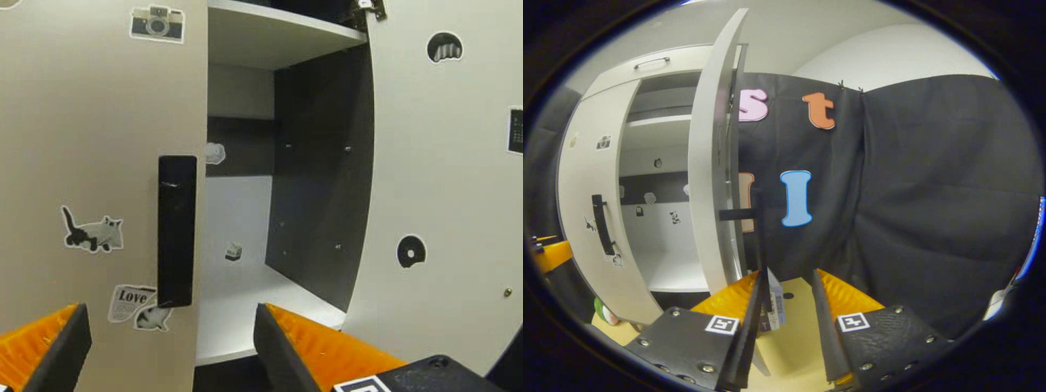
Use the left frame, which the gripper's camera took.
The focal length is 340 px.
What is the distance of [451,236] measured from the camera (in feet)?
1.009

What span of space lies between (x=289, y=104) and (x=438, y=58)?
1.024ft

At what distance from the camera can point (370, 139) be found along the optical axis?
418 mm

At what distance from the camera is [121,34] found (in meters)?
0.221

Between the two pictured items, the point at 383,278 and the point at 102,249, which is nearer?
the point at 102,249

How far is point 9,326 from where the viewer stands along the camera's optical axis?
223 millimetres

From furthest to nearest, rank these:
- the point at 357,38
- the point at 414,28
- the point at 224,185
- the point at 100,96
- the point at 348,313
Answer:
the point at 224,185, the point at 348,313, the point at 357,38, the point at 414,28, the point at 100,96

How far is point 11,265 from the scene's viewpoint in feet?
0.705

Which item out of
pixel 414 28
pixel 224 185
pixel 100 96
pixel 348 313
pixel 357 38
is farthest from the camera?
pixel 224 185

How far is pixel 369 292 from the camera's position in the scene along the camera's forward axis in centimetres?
41.8

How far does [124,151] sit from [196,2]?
0.162m

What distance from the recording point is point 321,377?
93 millimetres

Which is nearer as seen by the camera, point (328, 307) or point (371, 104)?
point (371, 104)

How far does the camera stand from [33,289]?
8.99 inches

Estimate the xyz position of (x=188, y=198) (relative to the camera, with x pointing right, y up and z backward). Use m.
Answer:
(-0.053, -0.003, -0.242)

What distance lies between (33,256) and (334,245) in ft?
1.312

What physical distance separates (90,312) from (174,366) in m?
0.124

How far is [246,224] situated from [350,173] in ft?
0.860

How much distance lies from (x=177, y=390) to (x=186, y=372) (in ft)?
0.123

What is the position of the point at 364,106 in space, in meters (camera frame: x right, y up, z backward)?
(0.141, 0.128, -0.420)

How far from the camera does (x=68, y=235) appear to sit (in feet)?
0.770

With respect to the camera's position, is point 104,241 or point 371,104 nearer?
point 104,241

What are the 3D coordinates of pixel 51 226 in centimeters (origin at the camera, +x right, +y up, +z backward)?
(-16.2, -3.2, -22.7)
